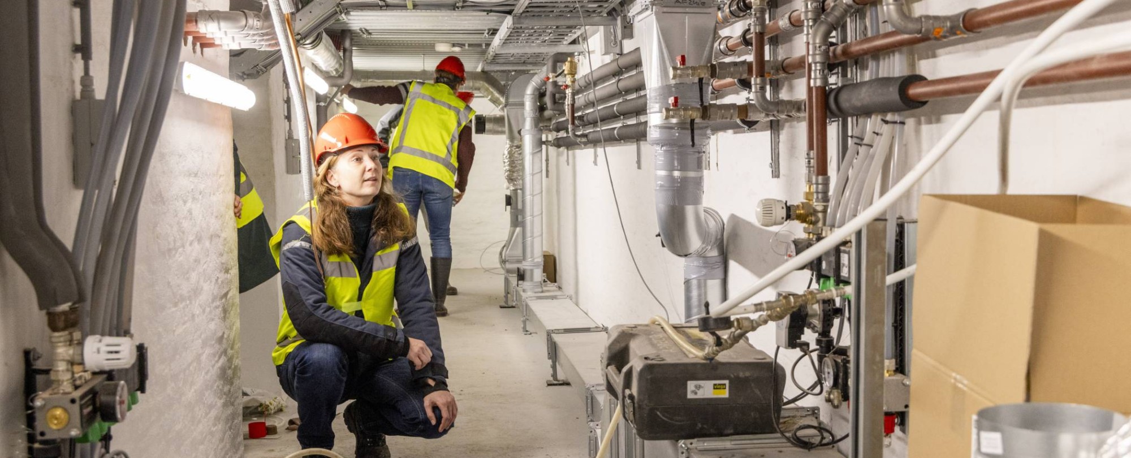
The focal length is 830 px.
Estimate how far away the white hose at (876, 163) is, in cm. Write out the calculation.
Opposite edges: (895, 124), (856, 215)
Actual span ≈ 17.4 cm
Apparent span = √((895 - 856)² + (215 - 124)²) = 99 px
Distance from the camera = focal length · actual span / apparent span = 830 · 17.4 / 99 = 145.9 cm
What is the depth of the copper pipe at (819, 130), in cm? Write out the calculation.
Opposite edges: (818, 86), (819, 176)
Actual span ≈ 16.9 cm
Apparent span = √((819 - 818)² + (176 - 86)²) = 90 px
Distance from the camera = focal length · actual span / apparent span = 830 · 16.9 / 90 = 155.9 cm
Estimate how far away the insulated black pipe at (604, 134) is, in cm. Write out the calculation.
Opposite edges: (548, 143), (647, 130)
Actual span ≈ 40.1 cm
Apparent span = √((647 - 548)² + (143 - 130)²) = 100 px
Distance from the camera = focal length · actual span / apparent span = 830 · 40.1 / 100 = 332.8 cm
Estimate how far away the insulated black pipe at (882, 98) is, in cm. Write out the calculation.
Opposite edges: (827, 111), (926, 101)
Actual span ≈ 17.1 cm
Apparent span = √((926 - 827)² + (111 - 101)²) = 100 px
Distance from the camera = focal length · actual span / apparent span = 830 · 17.1 / 100 = 141.9 cm
